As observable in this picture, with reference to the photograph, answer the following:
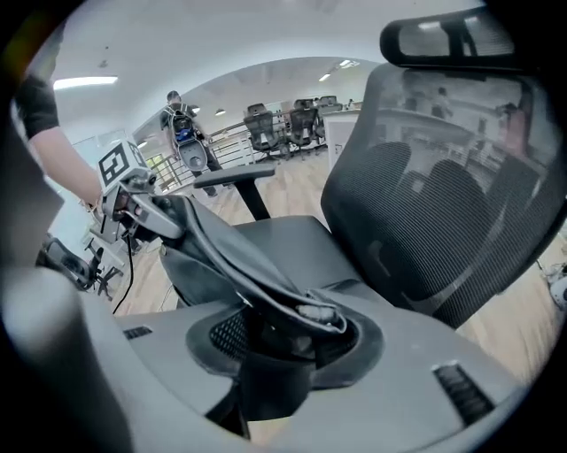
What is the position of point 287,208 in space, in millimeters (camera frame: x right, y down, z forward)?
(35, -130, 1348)

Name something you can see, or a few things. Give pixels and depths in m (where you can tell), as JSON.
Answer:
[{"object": "seat", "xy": [266, 238], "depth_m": 0.404}, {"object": "bag", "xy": [240, 257]}]

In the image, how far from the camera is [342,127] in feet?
3.314

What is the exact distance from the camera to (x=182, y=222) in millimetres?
179

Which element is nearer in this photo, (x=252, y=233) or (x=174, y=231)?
(x=174, y=231)

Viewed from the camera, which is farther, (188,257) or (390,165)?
(390,165)

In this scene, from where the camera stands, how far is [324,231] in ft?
1.408

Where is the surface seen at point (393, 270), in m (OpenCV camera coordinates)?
(0.224, 0.101, 0.219)

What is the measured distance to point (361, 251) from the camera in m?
0.317

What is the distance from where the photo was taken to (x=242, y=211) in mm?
1498

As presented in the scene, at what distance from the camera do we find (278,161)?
2.747 m

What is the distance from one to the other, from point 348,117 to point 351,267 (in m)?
0.891

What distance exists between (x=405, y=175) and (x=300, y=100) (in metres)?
2.388

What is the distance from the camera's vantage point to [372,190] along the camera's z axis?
26.5 cm

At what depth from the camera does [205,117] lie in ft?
13.741

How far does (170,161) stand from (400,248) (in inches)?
190.24

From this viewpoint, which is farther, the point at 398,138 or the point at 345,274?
the point at 345,274

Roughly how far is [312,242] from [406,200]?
262 millimetres
